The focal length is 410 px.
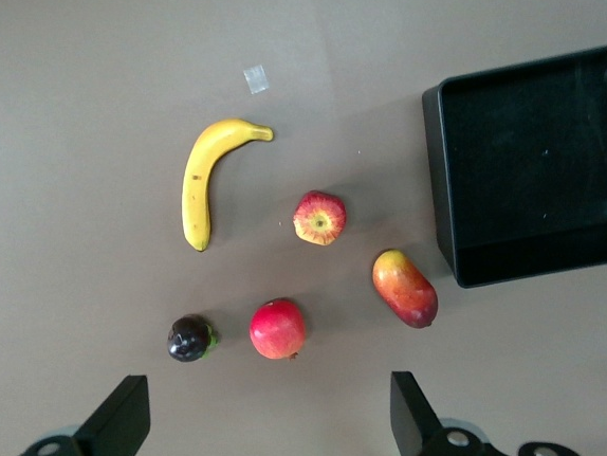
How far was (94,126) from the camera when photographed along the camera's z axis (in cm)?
53.0

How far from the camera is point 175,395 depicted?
650mm

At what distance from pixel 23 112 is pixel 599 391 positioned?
36.57 inches

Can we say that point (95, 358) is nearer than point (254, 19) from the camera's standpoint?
No

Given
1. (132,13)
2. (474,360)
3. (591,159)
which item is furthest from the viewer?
(474,360)

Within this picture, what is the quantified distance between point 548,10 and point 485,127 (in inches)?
5.84

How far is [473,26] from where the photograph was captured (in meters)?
0.495

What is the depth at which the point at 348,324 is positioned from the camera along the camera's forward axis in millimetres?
612

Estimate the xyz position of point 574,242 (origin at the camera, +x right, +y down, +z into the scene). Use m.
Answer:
(0.349, 0.019, 0.527)

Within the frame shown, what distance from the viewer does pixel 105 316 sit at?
610 mm

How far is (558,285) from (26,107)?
769mm

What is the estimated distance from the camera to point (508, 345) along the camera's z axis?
0.620 metres

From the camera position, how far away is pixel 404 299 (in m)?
0.542

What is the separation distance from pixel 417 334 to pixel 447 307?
62 mm

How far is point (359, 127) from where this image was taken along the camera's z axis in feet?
1.738

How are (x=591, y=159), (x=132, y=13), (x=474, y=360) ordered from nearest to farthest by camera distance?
1. (x=132, y=13)
2. (x=591, y=159)
3. (x=474, y=360)

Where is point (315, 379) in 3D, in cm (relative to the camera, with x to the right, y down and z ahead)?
(1.9, 23.6, 64.0)

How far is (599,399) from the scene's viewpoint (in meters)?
0.646

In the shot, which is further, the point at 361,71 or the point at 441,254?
the point at 441,254

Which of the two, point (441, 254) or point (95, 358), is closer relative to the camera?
point (441, 254)

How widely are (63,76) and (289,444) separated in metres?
0.641

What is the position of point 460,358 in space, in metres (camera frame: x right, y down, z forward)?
(0.240, 0.199, 0.627)

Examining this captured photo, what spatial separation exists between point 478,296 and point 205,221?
0.403 meters
